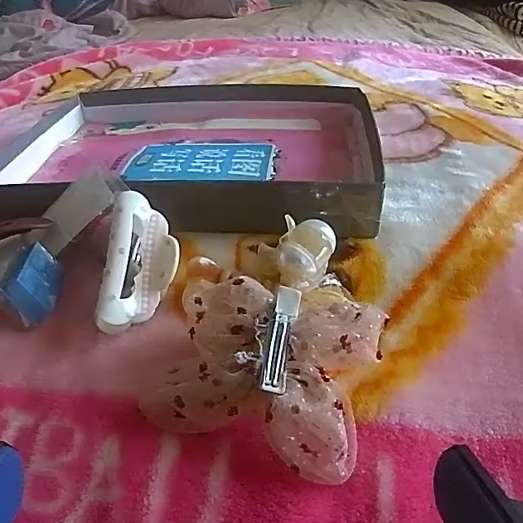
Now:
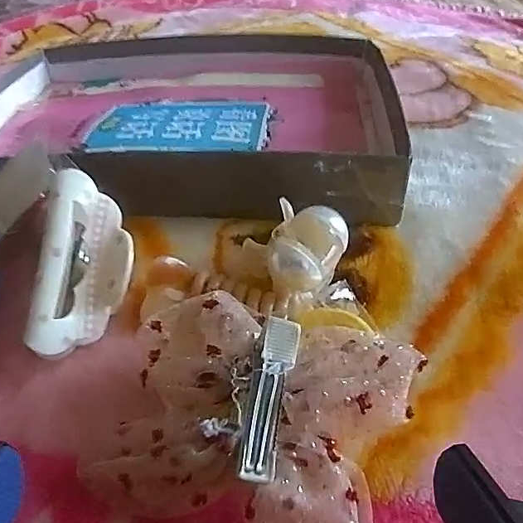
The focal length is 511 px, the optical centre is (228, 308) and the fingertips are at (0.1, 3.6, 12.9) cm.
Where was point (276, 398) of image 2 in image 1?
[285, 338]
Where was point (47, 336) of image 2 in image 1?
[114, 311]
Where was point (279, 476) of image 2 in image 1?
[288, 389]
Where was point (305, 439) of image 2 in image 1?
[305, 367]
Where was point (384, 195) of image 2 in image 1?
[363, 212]
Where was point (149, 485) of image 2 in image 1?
[195, 405]
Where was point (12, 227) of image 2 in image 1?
[76, 236]
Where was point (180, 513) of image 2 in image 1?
[216, 427]
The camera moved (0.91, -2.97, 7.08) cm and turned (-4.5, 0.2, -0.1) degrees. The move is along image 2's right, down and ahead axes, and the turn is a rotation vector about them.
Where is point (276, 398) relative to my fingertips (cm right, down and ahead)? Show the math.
Same point in image 1: (285, 338)
Lens distortion: small
Corrected for the turn = (285, 338) rotated by (4.5, -0.2, 0.1) degrees = (283, 298)
Parallax in y = 298 − 398 = -100 px
Pixels from centre = 298 − 308 = -10 px
Depth = (focal length × move down − pixels from centre × move ahead) / parallax = (511 × (-2.97) − (-10) × 7.08) / (-100) = (-1517.67 − (-70.8)) / (-100) = -1446.87 / (-100) = 14.5 cm
Right of the camera = (x − centre x) × depth / focal length = (276 − 228) × 14.5 / 511 = 1.4 cm
Down from the camera = (y − centre y) × depth / focal length = (398 − 308) × 14.5 / 511 = 2.6 cm
From the fingertips = (right, down, depth) − fingertips = (1.4, 2.6, 14.5) − (0.1, 3.6, 12.9) = (1.3, -1.0, 1.6) cm
Would the fingertips close on that exact spot? no
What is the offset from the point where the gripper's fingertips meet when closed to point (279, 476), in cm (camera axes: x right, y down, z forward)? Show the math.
Same point in image 1: (288, 389)
Lens distortion: small
Corrected for the turn = (288, 389) rotated by (4.5, -0.2, 0.1) degrees = (286, 348)
Parallax in y = 348 − 476 = -128 px
Pixels from centre = 348 − 308 = 40 px
Depth = (focal length × move down − pixels from centre × move ahead) / parallax = (511 × (-2.97) − 40 × 7.08) / (-128) = (-1517.67 − 283.2) / (-128) = -1800.87 / (-128) = 14.1 cm
Right of the camera ≈ 1.5 cm
Down from the camera ≈ 4.8 cm
From the fingertips = (right, down, depth) − fingertips = (1.5, 4.8, 14.1) − (0.1, 3.6, 12.9) = (1.4, 1.2, 1.2) cm
Would the fingertips close on that exact spot? maybe
